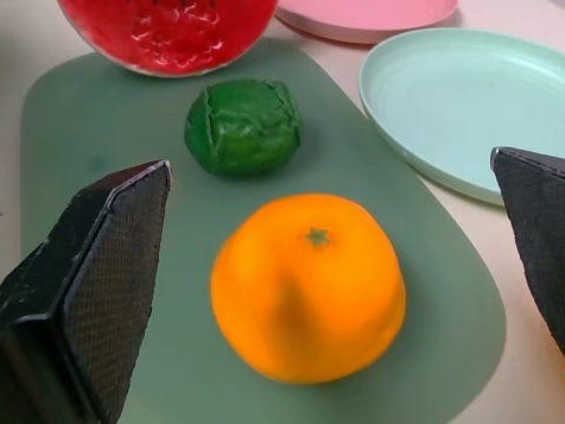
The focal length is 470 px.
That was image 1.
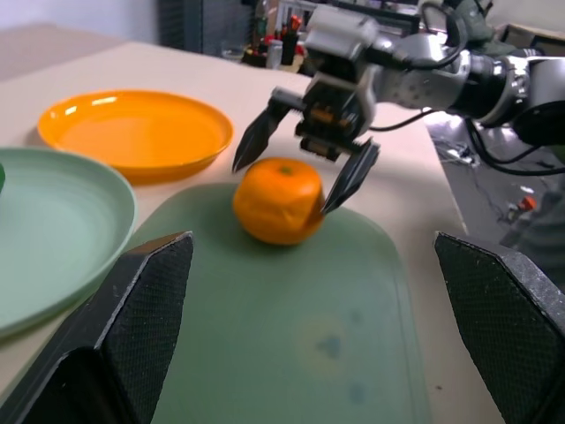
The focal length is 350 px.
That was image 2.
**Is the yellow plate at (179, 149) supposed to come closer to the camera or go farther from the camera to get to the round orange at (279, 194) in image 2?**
closer

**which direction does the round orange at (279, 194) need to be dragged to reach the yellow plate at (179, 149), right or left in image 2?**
left

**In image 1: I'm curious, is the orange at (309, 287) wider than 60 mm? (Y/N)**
Y

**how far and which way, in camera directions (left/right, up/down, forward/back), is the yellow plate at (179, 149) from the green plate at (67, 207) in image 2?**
right 59 mm, then up 65 mm, then forward 103 mm

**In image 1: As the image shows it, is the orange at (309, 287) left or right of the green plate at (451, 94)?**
left

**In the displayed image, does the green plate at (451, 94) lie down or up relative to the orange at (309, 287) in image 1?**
up

